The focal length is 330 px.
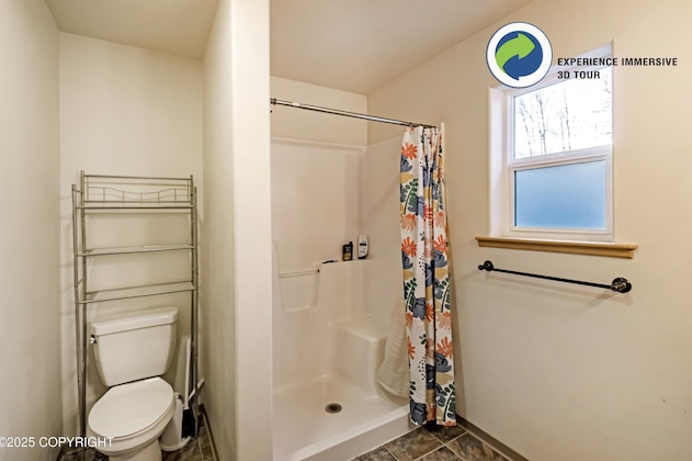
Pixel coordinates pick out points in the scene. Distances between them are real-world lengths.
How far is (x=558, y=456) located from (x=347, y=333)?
1424 millimetres

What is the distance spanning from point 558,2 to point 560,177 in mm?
810

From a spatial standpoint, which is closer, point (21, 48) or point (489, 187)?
point (21, 48)

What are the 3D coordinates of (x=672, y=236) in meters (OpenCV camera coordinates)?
(1.22, 0.02, 1.22)

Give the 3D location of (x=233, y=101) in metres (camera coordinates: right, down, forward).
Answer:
(-0.45, -0.51, 1.29)

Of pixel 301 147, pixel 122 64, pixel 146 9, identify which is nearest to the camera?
pixel 146 9

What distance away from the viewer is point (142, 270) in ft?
6.80

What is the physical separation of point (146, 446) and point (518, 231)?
220 cm

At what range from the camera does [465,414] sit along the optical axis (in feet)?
6.63

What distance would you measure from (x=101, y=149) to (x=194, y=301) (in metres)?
1.07

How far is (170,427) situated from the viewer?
6.17 ft

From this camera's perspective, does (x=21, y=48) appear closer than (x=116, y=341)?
Yes

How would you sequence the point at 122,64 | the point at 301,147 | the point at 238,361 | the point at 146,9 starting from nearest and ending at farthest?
the point at 238,361
the point at 146,9
the point at 122,64
the point at 301,147

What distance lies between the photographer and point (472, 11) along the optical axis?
169 centimetres

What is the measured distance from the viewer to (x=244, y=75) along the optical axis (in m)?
1.29

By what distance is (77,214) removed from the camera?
1.90 meters

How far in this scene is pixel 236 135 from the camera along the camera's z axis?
1.29 metres

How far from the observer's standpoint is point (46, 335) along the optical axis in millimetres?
1616

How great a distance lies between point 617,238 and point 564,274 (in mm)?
265

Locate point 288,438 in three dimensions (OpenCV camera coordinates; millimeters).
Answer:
(-340, 1238, 1955)

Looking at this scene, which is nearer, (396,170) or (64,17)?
(64,17)

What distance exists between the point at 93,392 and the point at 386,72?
9.31 feet

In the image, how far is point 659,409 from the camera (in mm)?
1273
